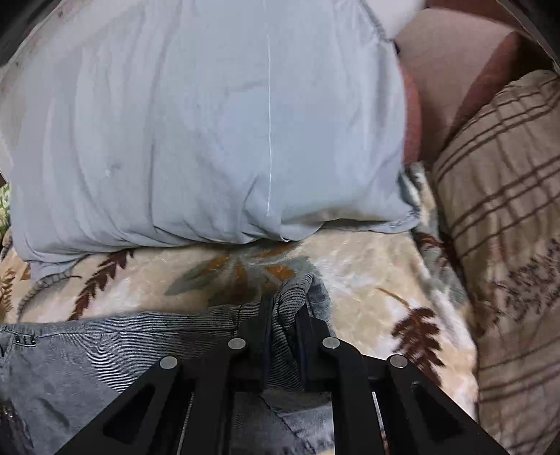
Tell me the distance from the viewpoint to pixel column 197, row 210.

Somewhere near 17.2 cm.

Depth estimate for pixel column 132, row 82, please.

Estimated at 14.8 cm.

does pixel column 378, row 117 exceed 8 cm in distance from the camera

yes

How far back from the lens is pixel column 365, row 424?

3.6 cm, roughly.

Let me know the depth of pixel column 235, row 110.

The depth is 15.7 cm.

